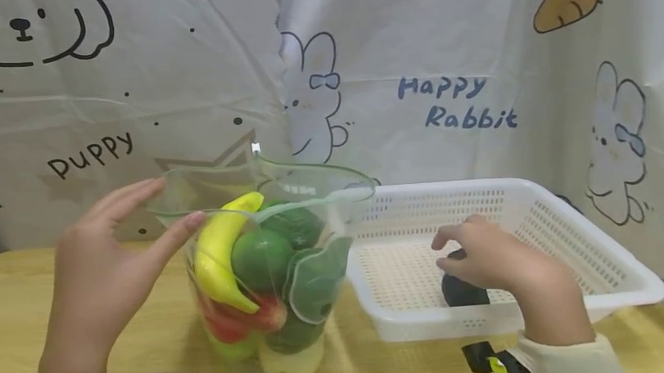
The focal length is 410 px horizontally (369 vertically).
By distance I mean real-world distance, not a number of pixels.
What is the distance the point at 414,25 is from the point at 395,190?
11.47 inches

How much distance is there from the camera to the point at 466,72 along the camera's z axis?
2.245ft

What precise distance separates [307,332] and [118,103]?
0.417 meters

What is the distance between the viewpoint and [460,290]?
0.592 meters

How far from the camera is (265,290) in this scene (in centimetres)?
37.7

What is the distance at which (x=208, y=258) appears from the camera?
1.246 ft

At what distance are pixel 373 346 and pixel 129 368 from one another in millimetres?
297

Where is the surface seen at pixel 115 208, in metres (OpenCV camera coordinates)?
(-0.162, 0.019, 0.287)

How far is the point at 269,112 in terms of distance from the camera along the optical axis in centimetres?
60.5

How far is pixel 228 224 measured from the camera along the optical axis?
411 millimetres

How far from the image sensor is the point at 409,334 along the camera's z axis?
543 mm

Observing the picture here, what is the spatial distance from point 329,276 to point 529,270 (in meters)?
0.170

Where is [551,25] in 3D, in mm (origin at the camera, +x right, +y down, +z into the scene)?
(339, -281, 677)

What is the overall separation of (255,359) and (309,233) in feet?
0.598

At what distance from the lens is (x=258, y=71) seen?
1.855ft

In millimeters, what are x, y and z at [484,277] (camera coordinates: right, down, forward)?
(136, 91, 410)

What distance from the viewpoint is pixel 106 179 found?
59.6cm
